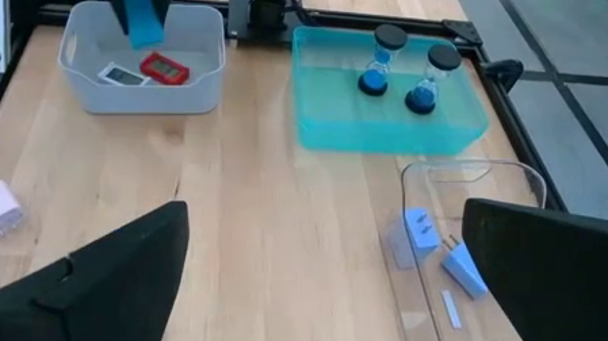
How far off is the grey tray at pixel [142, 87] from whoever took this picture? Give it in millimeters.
528 millimeters.
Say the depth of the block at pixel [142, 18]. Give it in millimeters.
460 millimeters.
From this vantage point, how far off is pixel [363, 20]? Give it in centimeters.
76.3 centimeters.
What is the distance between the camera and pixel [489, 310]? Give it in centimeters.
50.5 centimeters.
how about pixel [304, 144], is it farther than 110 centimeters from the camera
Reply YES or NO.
NO.
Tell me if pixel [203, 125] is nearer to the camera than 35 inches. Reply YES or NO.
YES.
